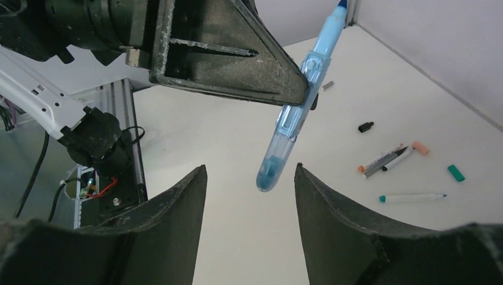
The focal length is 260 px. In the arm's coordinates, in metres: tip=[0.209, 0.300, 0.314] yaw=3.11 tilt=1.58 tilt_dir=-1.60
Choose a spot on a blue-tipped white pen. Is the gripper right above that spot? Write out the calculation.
Blue-tipped white pen: at (289, 123)
Going straight down, the gripper lands at: (251, 175)
Error right in the image ≈ 0.024 m
Error up in the image ≈ 0.016 m
Image right, in the arm's axes = (cos(yaw), sin(yaw)) = (cos(3.11), sin(3.11)) = (-1.000, 0.032)
Image up, in the arm's axes = (-sin(yaw), cos(yaw)) = (-0.032, -1.000)
Move = error right × image right + error up × image up = 0.024 × (-1.000, 0.032) + 0.016 × (-0.032, -1.000) = (-0.025, -0.015) m
Target = tip + move = (0.209, 0.300) + (-0.025, -0.015) = (0.184, 0.285) m
Distance to move = √((-0.025)² + (-0.015)²) = 0.029 m
Lined up (within 0.02 m)? 0.029 ≥ 0.02, so no
